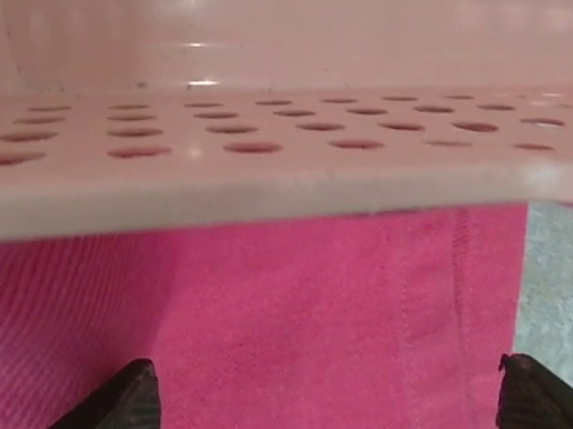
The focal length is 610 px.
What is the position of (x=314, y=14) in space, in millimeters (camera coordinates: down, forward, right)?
(-50, 148, 7)

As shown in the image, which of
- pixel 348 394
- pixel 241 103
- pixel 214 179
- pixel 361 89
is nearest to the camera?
pixel 214 179

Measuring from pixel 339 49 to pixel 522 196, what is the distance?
84 millimetres

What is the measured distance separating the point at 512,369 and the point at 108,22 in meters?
0.11

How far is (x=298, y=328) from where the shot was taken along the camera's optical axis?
0.17 m

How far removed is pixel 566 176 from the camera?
0.263 ft

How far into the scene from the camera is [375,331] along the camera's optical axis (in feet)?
0.57

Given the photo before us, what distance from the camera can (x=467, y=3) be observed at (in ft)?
0.52

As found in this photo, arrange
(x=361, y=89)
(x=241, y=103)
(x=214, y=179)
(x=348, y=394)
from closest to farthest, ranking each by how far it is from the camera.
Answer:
1. (x=214, y=179)
2. (x=241, y=103)
3. (x=361, y=89)
4. (x=348, y=394)

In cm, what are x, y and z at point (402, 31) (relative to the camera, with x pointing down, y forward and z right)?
(-4.8, 15.5, 3.1)

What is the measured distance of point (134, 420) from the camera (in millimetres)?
85

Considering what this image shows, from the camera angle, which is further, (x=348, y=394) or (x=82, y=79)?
(x=348, y=394)

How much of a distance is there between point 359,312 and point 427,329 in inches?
0.92

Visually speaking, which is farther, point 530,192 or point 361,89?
point 361,89

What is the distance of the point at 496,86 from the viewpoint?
0.542 ft

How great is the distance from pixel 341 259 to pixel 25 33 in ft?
0.31

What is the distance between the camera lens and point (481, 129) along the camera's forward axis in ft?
0.33

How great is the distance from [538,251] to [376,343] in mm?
59

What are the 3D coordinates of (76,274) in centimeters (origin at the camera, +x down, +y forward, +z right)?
(1.1, 12.0, -4.1)

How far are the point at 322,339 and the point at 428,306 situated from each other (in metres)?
0.03

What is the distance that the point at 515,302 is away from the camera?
187mm

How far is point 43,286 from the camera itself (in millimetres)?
119

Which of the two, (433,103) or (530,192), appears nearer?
(530,192)
